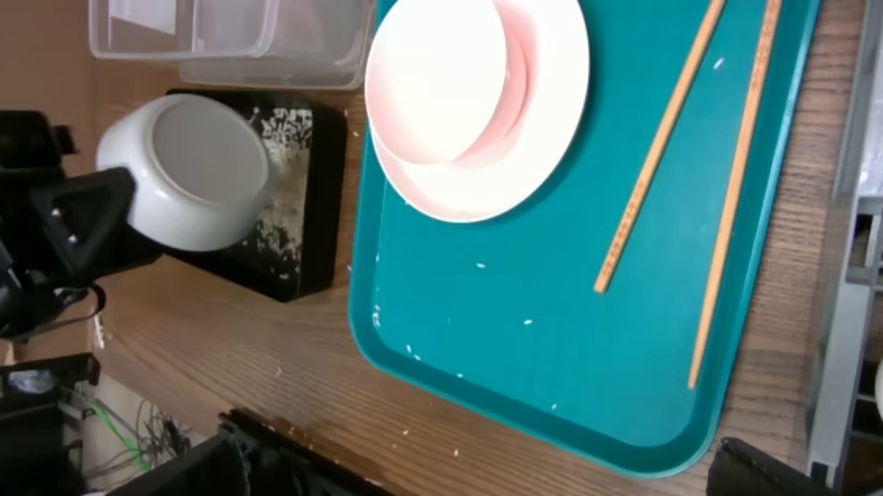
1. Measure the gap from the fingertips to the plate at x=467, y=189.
Measured at the fingertips, my distance to the plate at x=467, y=189 is 0.290m.
